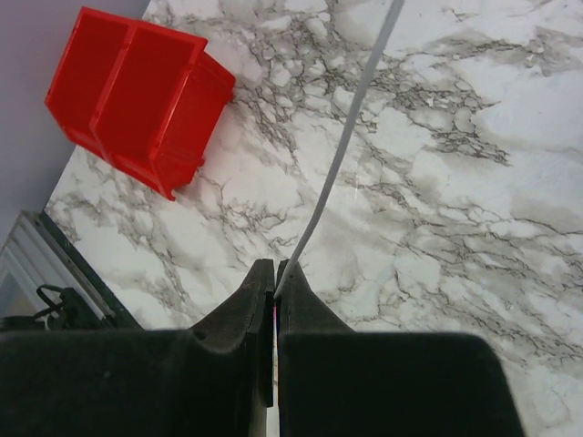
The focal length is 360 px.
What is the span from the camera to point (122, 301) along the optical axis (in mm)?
482

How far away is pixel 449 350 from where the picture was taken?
3.2 cm

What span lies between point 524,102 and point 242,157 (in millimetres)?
288

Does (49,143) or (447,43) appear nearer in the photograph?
(447,43)

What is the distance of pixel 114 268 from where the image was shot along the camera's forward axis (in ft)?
1.633

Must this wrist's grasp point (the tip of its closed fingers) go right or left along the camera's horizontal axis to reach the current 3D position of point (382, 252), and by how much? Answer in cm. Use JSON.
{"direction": "right", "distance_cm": 9.0}

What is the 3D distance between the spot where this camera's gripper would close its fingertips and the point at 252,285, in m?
0.040

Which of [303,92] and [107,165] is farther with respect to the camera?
[107,165]

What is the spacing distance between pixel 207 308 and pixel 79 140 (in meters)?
0.316

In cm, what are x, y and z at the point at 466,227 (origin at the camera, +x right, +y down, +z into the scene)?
(15.1, 0.6, 31.2)

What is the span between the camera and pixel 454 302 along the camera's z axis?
308 mm

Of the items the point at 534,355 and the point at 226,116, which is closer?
the point at 534,355

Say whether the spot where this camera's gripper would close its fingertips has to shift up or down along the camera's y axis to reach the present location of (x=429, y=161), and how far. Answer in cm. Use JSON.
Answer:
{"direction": "up", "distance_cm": 7.5}

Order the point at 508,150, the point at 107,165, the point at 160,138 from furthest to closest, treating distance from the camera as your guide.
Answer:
the point at 107,165 > the point at 160,138 > the point at 508,150

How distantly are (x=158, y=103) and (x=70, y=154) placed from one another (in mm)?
254

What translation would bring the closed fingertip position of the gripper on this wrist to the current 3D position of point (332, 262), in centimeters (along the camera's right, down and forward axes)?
(4.5, 2.3, 21.1)

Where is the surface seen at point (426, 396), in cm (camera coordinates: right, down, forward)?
(1.1, 1.5, 3.0)

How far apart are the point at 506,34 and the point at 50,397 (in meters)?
0.401

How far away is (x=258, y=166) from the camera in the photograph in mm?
415

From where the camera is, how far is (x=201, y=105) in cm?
41.2

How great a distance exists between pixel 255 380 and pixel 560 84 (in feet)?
1.164

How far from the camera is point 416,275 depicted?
12.78 inches

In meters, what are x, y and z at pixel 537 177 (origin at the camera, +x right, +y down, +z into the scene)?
(0.202, -0.036, 0.293)

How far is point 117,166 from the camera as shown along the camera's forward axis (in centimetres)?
46.5

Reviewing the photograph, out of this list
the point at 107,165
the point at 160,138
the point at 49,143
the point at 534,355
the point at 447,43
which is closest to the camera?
the point at 534,355

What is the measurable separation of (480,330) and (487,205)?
0.106 metres

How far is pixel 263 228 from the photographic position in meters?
0.401
